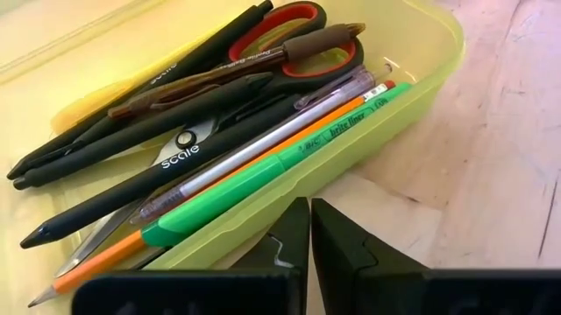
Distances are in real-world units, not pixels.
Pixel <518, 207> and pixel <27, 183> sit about 23.3cm from each other.
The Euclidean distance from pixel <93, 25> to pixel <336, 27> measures 20.4cm.
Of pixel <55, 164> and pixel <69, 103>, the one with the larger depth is pixel <69, 103>.
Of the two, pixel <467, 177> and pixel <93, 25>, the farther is pixel <93, 25>.
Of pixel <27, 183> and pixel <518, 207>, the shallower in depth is pixel <518, 207>.
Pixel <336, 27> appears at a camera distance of 14.5cm.
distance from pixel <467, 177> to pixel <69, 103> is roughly 23.6cm
